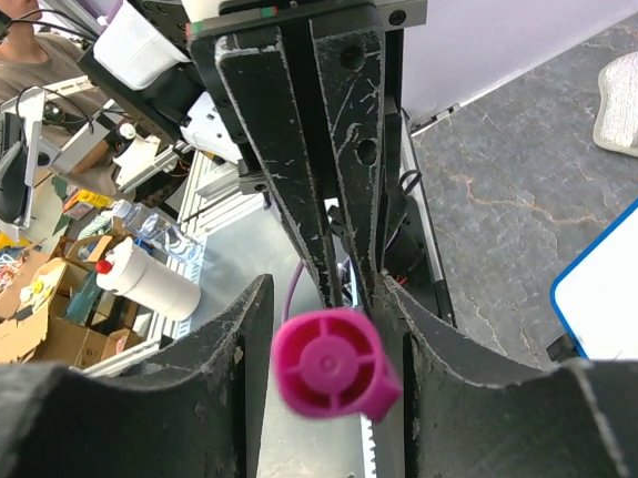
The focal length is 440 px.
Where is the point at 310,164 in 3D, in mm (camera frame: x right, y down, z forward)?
(-3, -26, 152)

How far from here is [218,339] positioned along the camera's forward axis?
91 mm

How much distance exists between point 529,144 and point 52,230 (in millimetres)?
4170

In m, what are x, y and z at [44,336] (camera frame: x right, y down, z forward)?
(-1.269, 0.452, 2.028)

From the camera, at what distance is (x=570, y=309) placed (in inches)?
15.25

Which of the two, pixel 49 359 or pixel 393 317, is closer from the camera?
pixel 393 317

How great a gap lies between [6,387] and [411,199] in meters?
0.610

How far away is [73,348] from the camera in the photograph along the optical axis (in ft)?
7.122

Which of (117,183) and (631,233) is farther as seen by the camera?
(117,183)

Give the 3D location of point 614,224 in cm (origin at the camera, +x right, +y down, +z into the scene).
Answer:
(24.9, -1.2, 35.6)

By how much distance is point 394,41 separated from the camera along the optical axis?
156mm

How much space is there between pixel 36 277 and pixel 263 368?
9.856 ft

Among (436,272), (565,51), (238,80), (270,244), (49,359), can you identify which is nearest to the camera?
(238,80)

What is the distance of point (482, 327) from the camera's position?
1.518 feet

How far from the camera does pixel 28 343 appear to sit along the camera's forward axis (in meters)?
2.060

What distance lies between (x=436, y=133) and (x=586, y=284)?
359mm

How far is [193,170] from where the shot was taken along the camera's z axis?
1.148 m

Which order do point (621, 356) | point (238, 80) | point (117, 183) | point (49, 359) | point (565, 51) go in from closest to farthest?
point (238, 80)
point (621, 356)
point (565, 51)
point (117, 183)
point (49, 359)

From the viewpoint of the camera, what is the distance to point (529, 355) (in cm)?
41.9

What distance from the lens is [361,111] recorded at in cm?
14.2

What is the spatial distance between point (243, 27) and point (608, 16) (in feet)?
2.200

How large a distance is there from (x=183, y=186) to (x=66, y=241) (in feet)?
7.277
